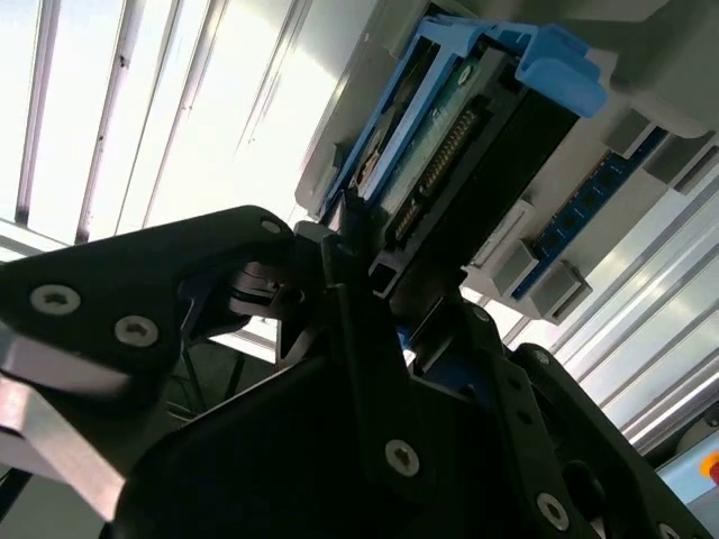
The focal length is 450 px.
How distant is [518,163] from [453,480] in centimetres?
6.7

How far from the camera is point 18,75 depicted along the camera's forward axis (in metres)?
0.256

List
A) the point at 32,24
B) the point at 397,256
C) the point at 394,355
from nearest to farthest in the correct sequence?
1. the point at 394,355
2. the point at 397,256
3. the point at 32,24

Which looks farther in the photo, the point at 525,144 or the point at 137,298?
the point at 525,144

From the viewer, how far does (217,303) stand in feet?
0.334

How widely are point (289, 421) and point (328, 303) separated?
0.030 m

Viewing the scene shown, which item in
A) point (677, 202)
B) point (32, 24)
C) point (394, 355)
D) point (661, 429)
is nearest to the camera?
point (394, 355)

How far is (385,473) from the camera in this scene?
0.061m

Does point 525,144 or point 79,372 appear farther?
point 525,144

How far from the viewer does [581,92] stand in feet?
0.294

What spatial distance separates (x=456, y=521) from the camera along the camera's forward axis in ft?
0.217

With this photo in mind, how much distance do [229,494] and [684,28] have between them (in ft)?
0.486

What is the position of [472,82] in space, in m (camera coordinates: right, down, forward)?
(0.028, -0.046, 0.109)

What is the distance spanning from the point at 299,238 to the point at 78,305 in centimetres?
5.8

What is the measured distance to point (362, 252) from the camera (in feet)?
0.403

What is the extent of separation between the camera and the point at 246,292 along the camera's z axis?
106 mm

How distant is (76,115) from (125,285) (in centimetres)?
25.3

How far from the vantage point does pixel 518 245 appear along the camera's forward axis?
0.982 ft

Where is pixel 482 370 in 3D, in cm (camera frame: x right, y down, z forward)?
(2.7, 2.2, 9.7)

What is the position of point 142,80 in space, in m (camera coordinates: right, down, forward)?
(-0.126, -0.109, 0.258)

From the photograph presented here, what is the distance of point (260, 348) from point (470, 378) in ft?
0.924

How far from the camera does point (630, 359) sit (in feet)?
1.196

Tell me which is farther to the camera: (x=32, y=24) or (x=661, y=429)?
(x=661, y=429)
